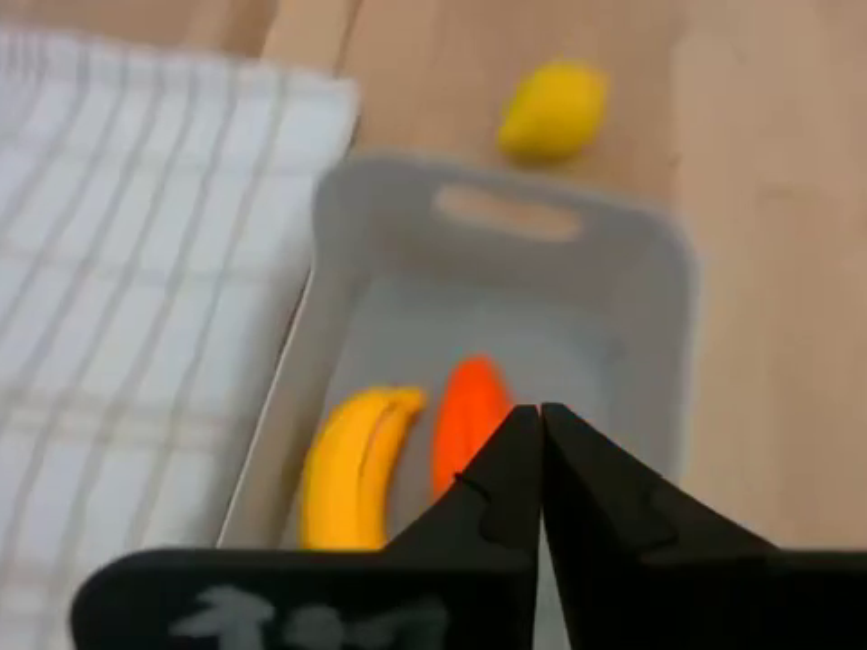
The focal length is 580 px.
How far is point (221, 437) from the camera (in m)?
0.237
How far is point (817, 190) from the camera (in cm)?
32.2
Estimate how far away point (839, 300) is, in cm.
30.3
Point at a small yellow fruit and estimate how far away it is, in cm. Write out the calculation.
Pixel: (555, 114)
Edge pixels: (537, 161), (573, 64)
Span in pixels = sqrt((573 - 537)**2 + (161 - 64)**2) = 103 px
Real span ~ 5.0 cm
Distance from the camera = focal length * real span / span in pixels = 580 * 5.0 / 103 = 28.2 cm
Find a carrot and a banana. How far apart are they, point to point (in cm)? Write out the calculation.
Carrot: pixel (474, 405), depth ~ 23.5 cm
Banana: pixel (354, 452), depth ~ 22.7 cm
Gap in the image plane ~ 5.0 cm
Depth gap = 23.5 - 22.7 = 0.8 cm
Distance = sqrt(gap in the image plane**2 + depth gap**2) = sqrt(5.0**2 + 0.8**2) = 5.1 cm
